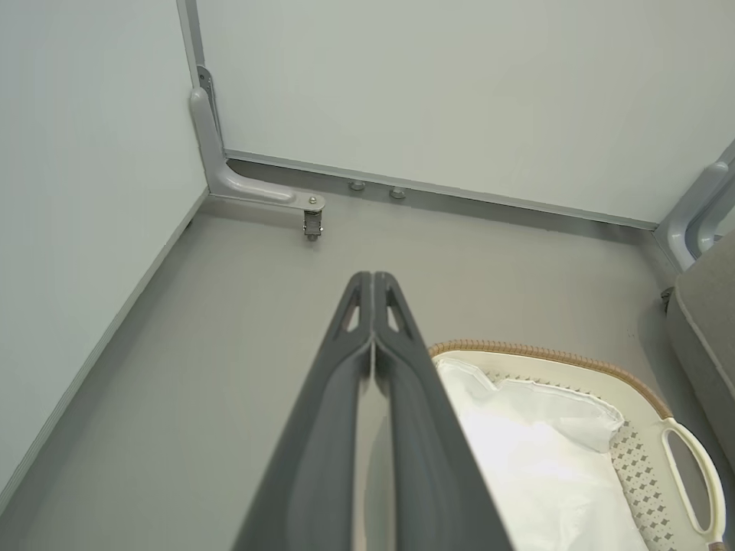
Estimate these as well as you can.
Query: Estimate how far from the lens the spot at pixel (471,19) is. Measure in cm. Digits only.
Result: 53.7
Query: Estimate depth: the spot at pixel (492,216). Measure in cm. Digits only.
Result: 83.3
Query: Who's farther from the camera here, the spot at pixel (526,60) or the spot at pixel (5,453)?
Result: spot at pixel (526,60)
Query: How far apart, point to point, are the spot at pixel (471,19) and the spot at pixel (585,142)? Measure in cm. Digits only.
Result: 30.1
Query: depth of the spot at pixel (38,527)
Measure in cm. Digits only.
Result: 37.7
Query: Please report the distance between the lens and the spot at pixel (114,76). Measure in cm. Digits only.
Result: 37.2
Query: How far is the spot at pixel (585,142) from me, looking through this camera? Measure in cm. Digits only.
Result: 65.9
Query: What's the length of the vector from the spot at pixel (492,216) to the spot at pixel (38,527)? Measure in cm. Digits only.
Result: 87.2
